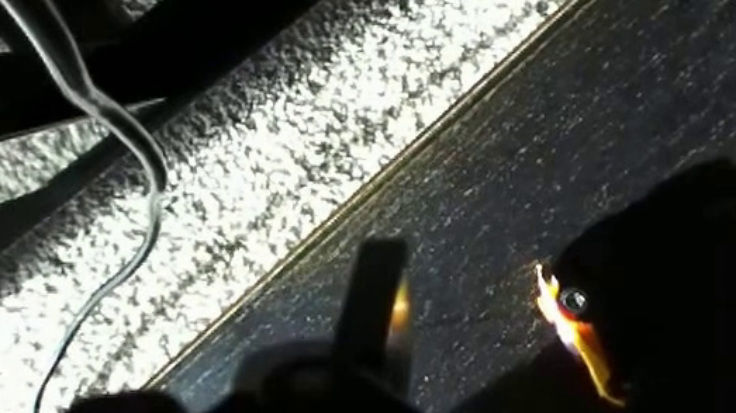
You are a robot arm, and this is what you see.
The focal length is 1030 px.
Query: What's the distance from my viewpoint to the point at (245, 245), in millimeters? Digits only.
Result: 969
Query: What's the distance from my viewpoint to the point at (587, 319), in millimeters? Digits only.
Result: 475
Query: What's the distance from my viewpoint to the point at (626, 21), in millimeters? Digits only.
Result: 446
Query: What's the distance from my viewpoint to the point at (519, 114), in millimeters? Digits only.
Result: 461
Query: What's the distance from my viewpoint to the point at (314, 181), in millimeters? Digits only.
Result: 947
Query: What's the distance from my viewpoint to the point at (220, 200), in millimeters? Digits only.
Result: 962
